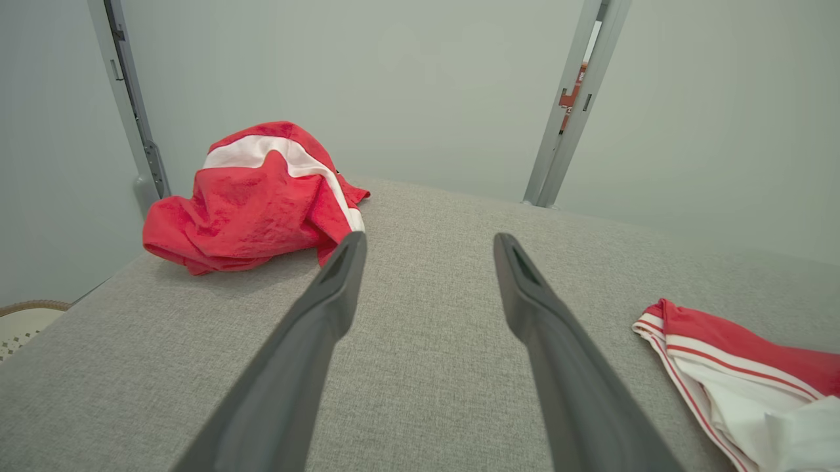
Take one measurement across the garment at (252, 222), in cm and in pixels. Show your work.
Real size: about 16.0 cm
Opposite edges: (201, 274), (325, 150)
Size in pixels = sqrt((325 - 201)^2 + (274 - 150)^2) = 175 px
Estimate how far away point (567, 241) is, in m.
0.373
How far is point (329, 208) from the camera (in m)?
0.284
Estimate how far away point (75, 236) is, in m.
0.524
